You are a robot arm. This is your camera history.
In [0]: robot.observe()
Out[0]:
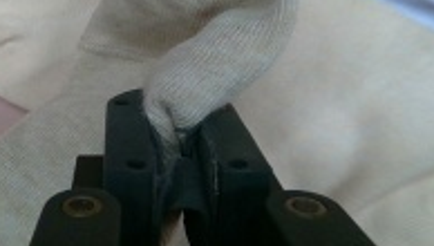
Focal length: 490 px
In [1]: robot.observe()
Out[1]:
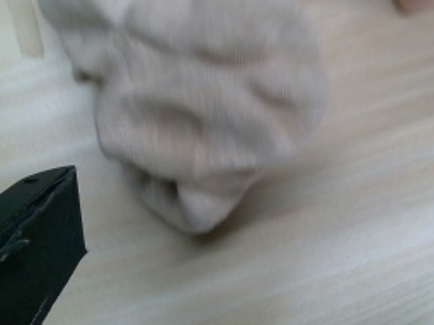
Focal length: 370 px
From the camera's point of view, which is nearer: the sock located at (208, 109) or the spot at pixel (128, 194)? the sock located at (208, 109)
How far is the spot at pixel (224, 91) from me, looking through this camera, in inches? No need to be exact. approximately 5 inches
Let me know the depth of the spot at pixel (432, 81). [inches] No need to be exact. approximately 6 inches
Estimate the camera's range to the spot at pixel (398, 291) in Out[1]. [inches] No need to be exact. approximately 6 inches
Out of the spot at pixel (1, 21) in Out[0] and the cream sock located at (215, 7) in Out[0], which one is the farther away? the spot at pixel (1, 21) in Out[0]
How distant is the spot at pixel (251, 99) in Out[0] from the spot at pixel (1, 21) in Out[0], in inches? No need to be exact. approximately 3 inches
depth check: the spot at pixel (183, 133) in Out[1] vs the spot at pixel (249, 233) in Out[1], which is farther the spot at pixel (249, 233) in Out[1]
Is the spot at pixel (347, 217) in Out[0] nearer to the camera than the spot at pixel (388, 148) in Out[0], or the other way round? the spot at pixel (347, 217) in Out[0]
